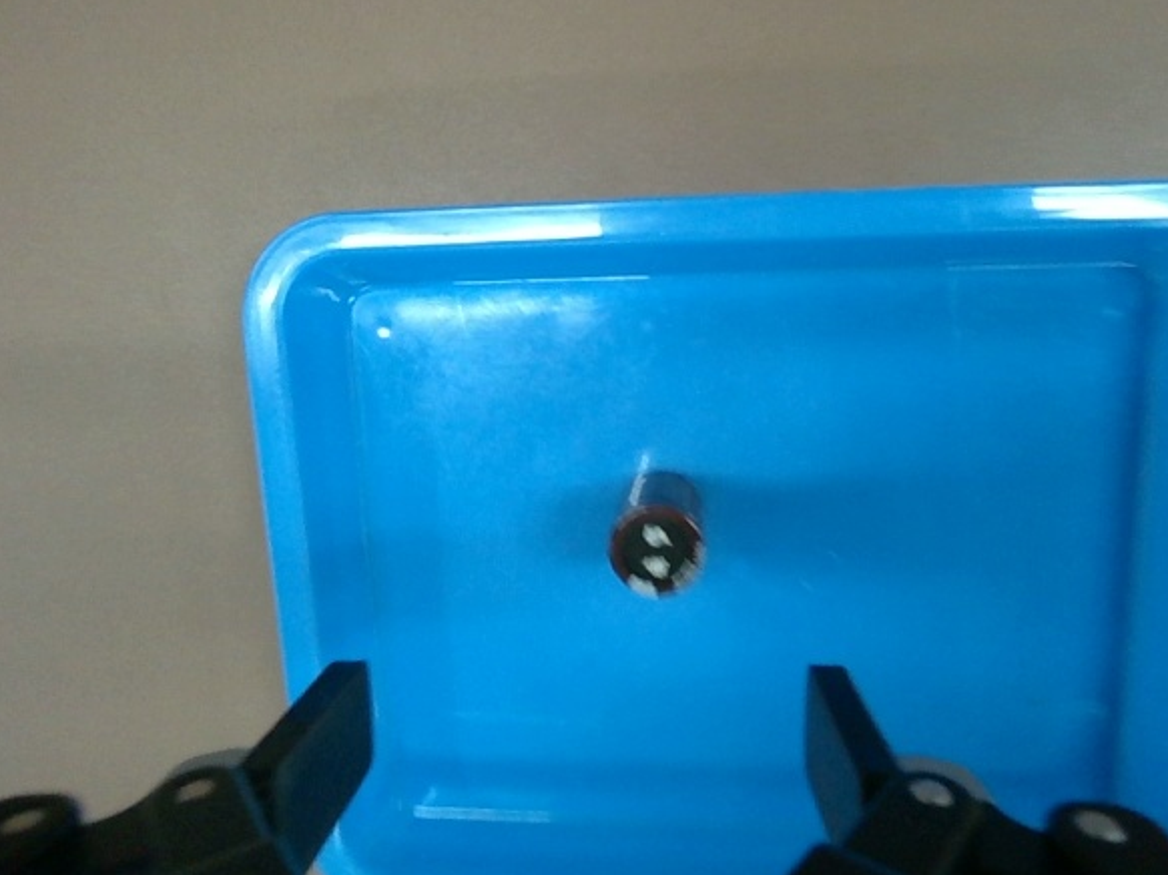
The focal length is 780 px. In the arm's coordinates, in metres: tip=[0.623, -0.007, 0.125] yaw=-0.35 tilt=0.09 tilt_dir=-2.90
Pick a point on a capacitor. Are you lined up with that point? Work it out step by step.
Capacitor: at (657, 542)
Going straight down, the gripper lands at: (623, 577)
Gap right in the image ≈ 0.011 m
Gap up in the image ≈ 0.011 m
Image right, in the arm's axes = (cos(yaw), sin(yaw)) = (cos(-0.35), sin(-0.35)) = (0.939, -0.343)
Image up, in the arm's axes = (-sin(yaw), cos(yaw)) = (0.343, 0.939)
Move = gap right × image right + gap up × image up = 0.011 × (0.939, -0.343) + 0.011 × (0.343, 0.939) = (0.014, 0.007) m
New position = tip + move = (0.623, -0.007) + (0.014, 0.007) = (0.637, 0.000) m
Distance to move = √(0.014² + 0.007²) = 0.016 m
Lined up (within 0.02 m)? 0.016 < 0.02, so yes
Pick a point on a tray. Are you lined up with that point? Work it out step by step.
Tray: at (279, 430)
Going straight down, the gripper lands at: (623, 577)
Gap right in the image ≈ -0.119 m
Gap up in the image ≈ 0.046 m
Image right, in the arm's axes = (cos(yaw), sin(yaw)) = (cos(-0.35), sin(-0.35)) = (0.939, -0.343)
Image up, in the arm's axes = (-sin(yaw), cos(yaw)) = (0.343, 0.939)
Move = gap right × image right + gap up × image up = -0.119 × (0.939, -0.343) + 0.046 × (0.343, 0.939) = (-0.096, 0.084) m
New position = tip + move = (0.623, -0.007) + (-0.096, 0.084) = (0.527, 0.077) m
Distance to move = √((-0.096)² + 0.084²) = 0.128 m
Lined up (within 0.02 m)? 0.128 ≥ 0.02, so no
